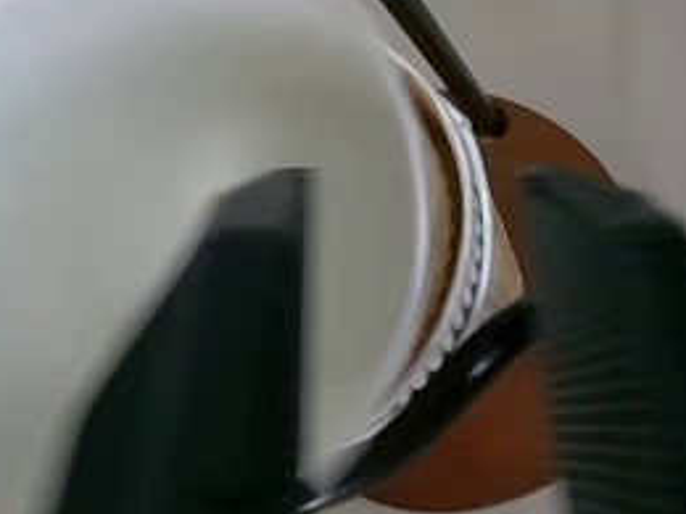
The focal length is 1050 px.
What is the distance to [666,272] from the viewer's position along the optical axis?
8.1 centimetres

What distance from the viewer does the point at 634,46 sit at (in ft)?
0.85

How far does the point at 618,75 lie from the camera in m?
0.26

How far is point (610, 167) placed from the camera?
0.26 meters

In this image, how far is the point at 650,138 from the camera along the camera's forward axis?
0.25m
